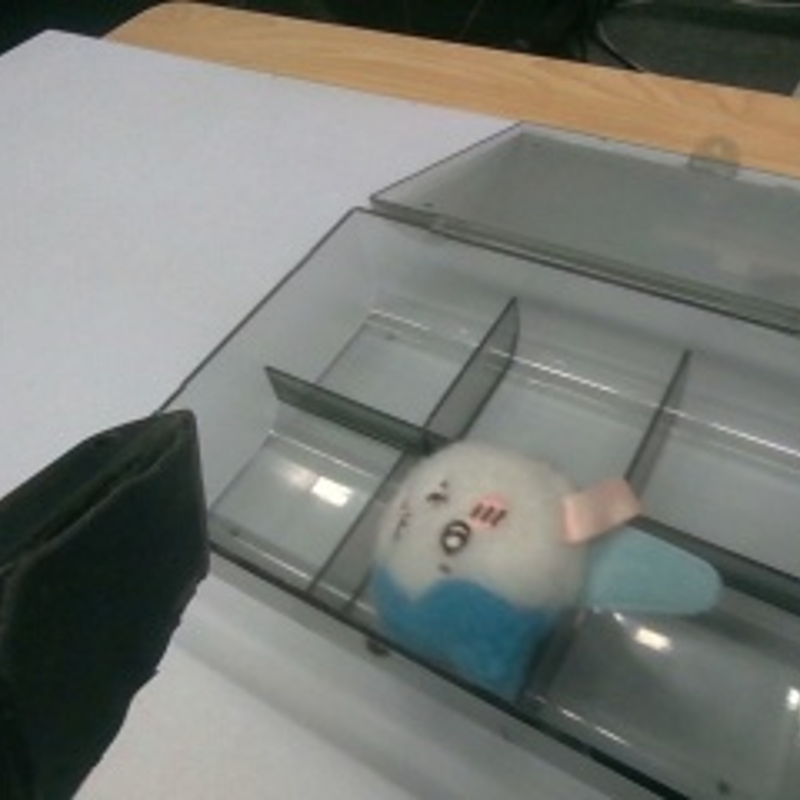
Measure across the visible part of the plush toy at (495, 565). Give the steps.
Actual span ~ 6.7 cm
Edge pixels: (380, 619), (634, 501)
Apparent span = sqrt((634 - 380)**2 + (619 - 501)**2) = 280 px
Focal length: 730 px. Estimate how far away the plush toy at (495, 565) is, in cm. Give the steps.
Distance from the camera = focal length * actual span / apparent span = 730 * 6.7 / 280 = 17.5 cm
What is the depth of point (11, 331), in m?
0.294
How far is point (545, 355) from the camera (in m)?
0.252
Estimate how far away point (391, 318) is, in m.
0.271
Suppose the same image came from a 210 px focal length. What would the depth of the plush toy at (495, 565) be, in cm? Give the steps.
Distance from the camera = focal length * actual span / apparent span = 210 * 6.7 / 280 = 5.0 cm
